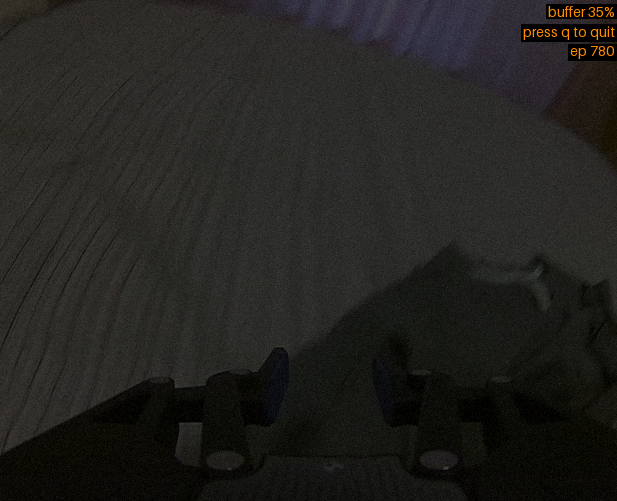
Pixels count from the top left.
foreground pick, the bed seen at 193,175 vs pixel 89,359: Pixel 89,359.
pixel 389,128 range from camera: 49.2 cm.
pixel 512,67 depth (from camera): 116.9 cm.
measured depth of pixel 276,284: 26.4 cm.
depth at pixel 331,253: 30.0 cm.
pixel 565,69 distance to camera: 113.8 cm.
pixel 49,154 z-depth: 27.5 cm.
